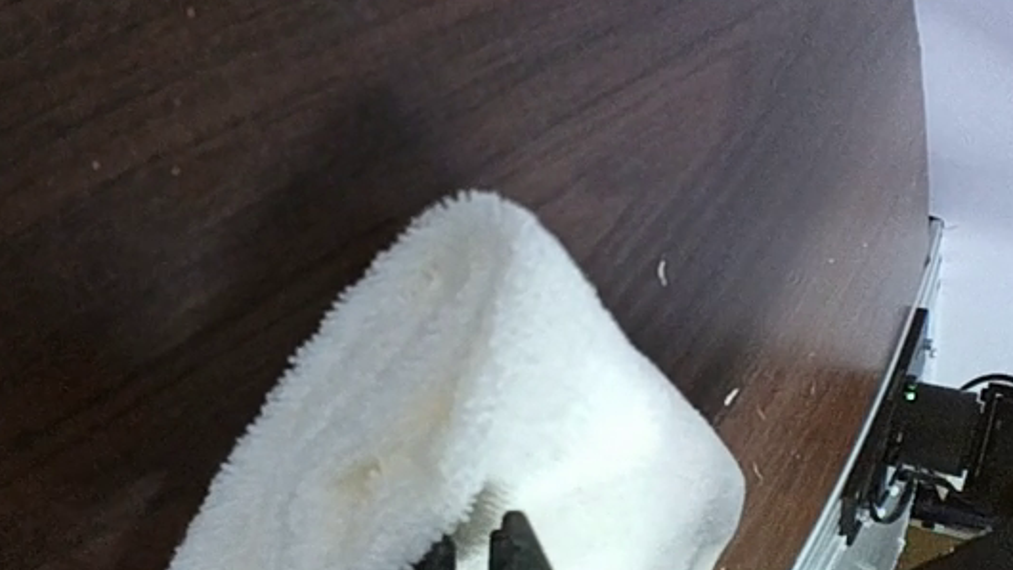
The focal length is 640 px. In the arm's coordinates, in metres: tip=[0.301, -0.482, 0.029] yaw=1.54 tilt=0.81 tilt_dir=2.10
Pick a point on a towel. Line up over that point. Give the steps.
Towel: at (469, 387)
Spot straight below the gripper: (406, 499)
Gap right in the picture: about -0.012 m (measured in the arm's xy plane; from this camera angle, the point appears right of the landing spot)
Gap up in the picture: about 0.032 m
Picture right, in the arm's axes = (cos(yaw), sin(yaw)) = (cos(1.54), sin(1.54)) = (0.031, 1.000)
Picture up, in the arm's axes = (-sin(yaw), cos(yaw)) = (-1.000, 0.031)
Move = gap right * picture right + gap up * picture up = -0.012 * (0.031, 1.000) + 0.032 * (-1.000, 0.031) = (-0.032, -0.011) m
Goal = tip + move = (0.301, -0.482) + (-0.032, -0.011) = (0.269, -0.493) m
Length of the move = sqrt((-0.032)^2 + (-0.011)^2) = 0.034 m
Lined up before moving (within 0.02 m)? 0.034 >= 0.02, so no
